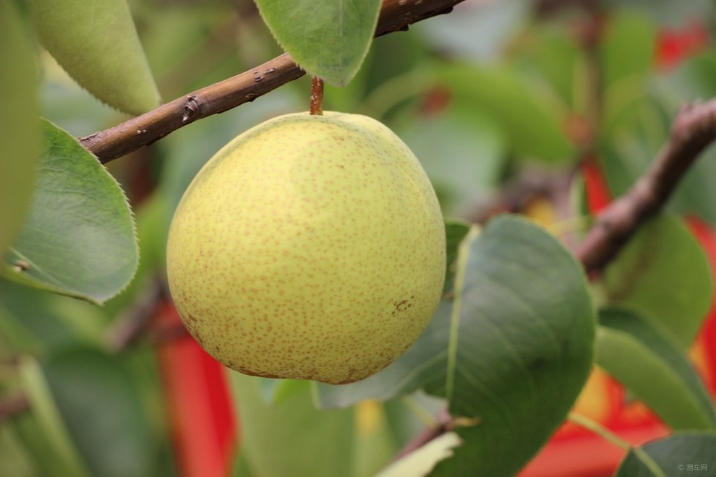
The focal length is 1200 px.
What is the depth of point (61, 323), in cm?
62.7
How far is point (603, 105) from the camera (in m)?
0.64
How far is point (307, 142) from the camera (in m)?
0.34
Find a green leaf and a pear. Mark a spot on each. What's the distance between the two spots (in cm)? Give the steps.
Green leaf: at (510, 109), depth ≈ 58.1 cm
Pear: at (307, 250), depth ≈ 33.2 cm
Difference in the image plane ≈ 11.0 cm
Depth difference = 58.1 - 33.2 = 24.9 cm
Distance = √(difference in the image plane² + depth difference²) = √(11.0² + 24.9²) = 27.2 cm
